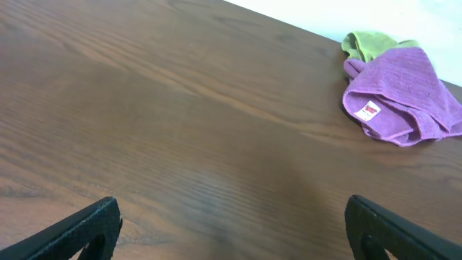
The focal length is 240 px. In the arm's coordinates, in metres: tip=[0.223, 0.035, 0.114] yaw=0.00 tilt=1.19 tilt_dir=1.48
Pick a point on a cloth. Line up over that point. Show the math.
Cloth: at (411, 114)
Spot straight below the gripper: below the image
Gap right in the image ≈ 0.278 m
Gap up in the image ≈ 0.199 m
Image right, in the arm's axes = (cos(yaw), sin(yaw)) = (cos(0.00), sin(0.00)) = (1.000, 0.000)
Image up, in the arm's axes = (-sin(yaw), cos(yaw)) = (0.000, 1.000)
Move = gap right × image right + gap up × image up = 0.278 × (1.000, 0.000) + 0.199 × (0.000, 1.000) = (0.278, 0.199) m
Target = tip + move = (0.223, 0.035) + (0.278, 0.199) = (0.501, 0.234) m
Distance to move = √(0.278² + 0.199²) = 0.342 m
Lined up already (within 0.02 m)? 0.342 ≥ 0.02, so no
